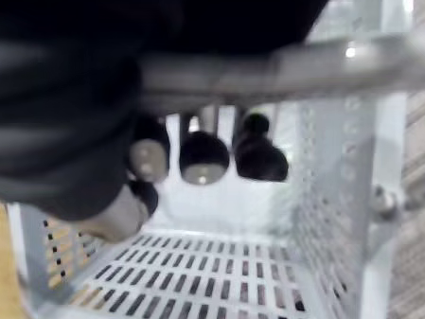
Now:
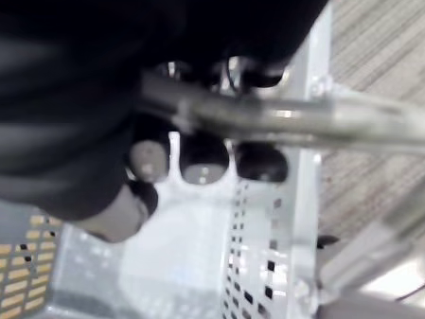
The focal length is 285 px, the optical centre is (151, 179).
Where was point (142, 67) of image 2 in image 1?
on the gripper
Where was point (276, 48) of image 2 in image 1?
on the gripper
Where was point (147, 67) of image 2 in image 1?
on the gripper
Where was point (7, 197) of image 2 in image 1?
on the gripper
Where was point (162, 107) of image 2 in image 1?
on the gripper
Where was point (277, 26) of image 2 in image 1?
on the gripper
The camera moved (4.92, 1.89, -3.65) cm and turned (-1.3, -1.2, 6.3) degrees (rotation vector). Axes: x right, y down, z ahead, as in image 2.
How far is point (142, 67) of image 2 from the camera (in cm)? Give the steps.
Match in image 1: it moves with the camera, so can't triangulate
Depth ≈ 6.7 cm
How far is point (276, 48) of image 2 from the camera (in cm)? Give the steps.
Match in image 1: it moves with the camera, so can't triangulate
Depth ≈ 7.4 cm
